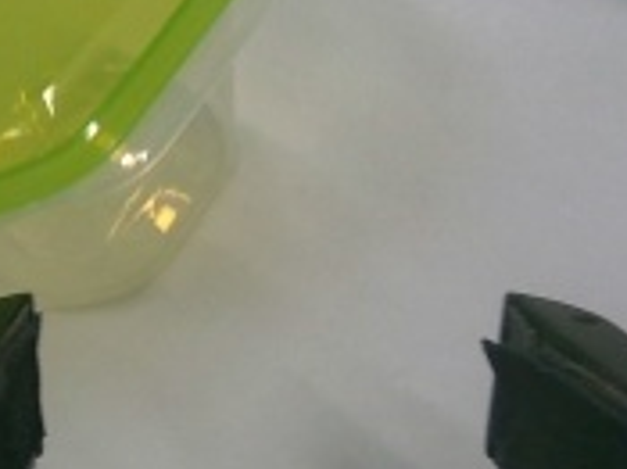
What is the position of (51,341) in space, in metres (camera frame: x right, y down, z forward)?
(-0.059, 0.024, 0.170)

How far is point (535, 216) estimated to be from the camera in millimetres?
172

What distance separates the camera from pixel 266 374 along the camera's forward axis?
0.161 m

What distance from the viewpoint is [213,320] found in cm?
16.8

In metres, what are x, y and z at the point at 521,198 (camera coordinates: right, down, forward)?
(0.043, -0.007, 0.175)

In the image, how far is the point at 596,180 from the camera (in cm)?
17.5

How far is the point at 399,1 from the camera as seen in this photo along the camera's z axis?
0.210 metres

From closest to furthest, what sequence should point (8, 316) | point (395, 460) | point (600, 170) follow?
point (8, 316) → point (395, 460) → point (600, 170)

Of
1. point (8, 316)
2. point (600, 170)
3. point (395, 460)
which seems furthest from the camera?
point (600, 170)

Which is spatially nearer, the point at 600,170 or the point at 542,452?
the point at 542,452

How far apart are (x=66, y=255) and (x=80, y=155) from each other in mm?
70

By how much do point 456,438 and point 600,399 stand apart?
0.072m

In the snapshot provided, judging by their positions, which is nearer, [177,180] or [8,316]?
[8,316]

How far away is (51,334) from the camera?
17.1 cm

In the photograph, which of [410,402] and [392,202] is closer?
[410,402]

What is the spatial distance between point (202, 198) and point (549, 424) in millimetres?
113

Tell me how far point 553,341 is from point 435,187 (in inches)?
3.57

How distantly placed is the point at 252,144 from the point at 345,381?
65mm

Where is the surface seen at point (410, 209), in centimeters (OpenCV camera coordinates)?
(2.1, -0.5, 17.7)

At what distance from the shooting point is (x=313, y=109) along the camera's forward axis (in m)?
0.195

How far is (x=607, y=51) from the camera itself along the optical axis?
192 millimetres

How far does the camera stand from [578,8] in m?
0.200

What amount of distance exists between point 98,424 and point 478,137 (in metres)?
0.105
